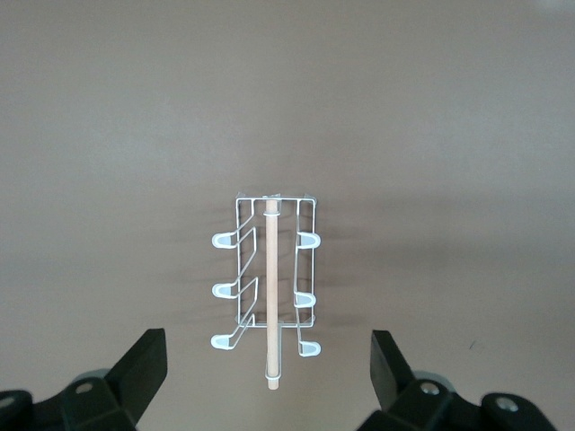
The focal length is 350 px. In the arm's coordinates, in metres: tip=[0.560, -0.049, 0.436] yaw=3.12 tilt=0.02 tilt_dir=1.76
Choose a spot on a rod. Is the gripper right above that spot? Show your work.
Rod: at (271, 296)
Going straight down, the gripper lands at: (283, 229)
Gap right in the picture ≈ -0.013 m
Gap up in the picture ≈ -0.063 m
Picture right, in the arm's axes = (cos(yaw), sin(yaw)) = (cos(3.12), sin(3.12)) = (-1.000, 0.022)
Picture up, in the arm's axes = (-sin(yaw), cos(yaw)) = (-0.022, -1.000)
Move = gap right × picture right + gap up × picture up = -0.013 × (-1.000, 0.022) + (-0.063) × (-0.022, -1.000) = (0.014, 0.063) m
New position = tip + move = (0.560, -0.049) + (0.014, 0.063) = (0.574, 0.014) m
Distance to move = √(0.014² + 0.063²) = 0.065 m
Lined up (within 0.02 m)? 0.065 ≥ 0.02, so no
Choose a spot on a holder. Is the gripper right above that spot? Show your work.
Holder: at (243, 269)
Going straight down, the gripper lands at: (283, 229)
Gap right in the picture ≈ -0.069 m
Gap up in the picture ≈ -0.064 m
Picture right, in the arm's axes = (cos(yaw), sin(yaw)) = (cos(3.12), sin(3.12)) = (-1.000, 0.022)
Picture up, in the arm's axes = (-sin(yaw), cos(yaw)) = (-0.022, -1.000)
Move = gap right × picture right + gap up × picture up = -0.069 × (-1.000, 0.022) + (-0.064) × (-0.022, -1.000) = (0.070, 0.062) m
New position = tip + move = (0.560, -0.049) + (0.070, 0.062) = (0.630, 0.013) m
Distance to move = √(0.070² + 0.062²) = 0.094 m
Lined up (within 0.02 m)? 0.094 ≥ 0.02, so no
